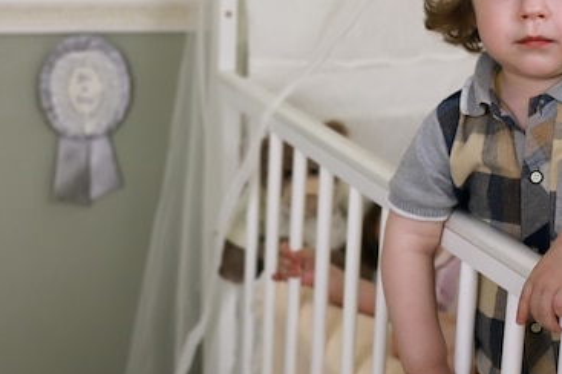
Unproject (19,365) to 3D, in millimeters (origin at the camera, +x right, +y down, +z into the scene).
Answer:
(-518, 353, 2285)

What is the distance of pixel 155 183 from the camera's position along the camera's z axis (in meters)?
2.27

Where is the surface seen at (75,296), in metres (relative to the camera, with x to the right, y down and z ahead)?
(-0.41, 0.22, 2.28)

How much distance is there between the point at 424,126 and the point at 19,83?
3.66ft

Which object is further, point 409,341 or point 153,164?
point 153,164

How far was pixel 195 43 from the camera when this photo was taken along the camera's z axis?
2.09 metres

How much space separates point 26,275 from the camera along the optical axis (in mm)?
2234

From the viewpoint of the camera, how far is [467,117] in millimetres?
1180

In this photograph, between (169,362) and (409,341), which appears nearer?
(409,341)

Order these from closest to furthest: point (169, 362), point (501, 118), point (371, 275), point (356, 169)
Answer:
point (501, 118)
point (356, 169)
point (371, 275)
point (169, 362)

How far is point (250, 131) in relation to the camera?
6.05 ft

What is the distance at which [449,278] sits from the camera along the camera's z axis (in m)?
1.73

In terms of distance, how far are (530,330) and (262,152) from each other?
0.84 meters

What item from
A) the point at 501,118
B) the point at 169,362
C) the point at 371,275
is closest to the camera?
the point at 501,118

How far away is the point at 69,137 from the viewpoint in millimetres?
2165

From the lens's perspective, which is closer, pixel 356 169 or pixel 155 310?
pixel 356 169

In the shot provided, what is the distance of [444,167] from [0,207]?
1.21 metres

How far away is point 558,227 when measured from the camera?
1.08 metres

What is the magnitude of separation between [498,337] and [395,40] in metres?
0.90

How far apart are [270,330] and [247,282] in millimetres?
130

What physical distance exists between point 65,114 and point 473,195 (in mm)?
1138

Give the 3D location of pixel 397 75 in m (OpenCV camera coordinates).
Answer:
(0.20, -0.20, 2.01)

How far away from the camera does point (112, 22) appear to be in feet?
7.01
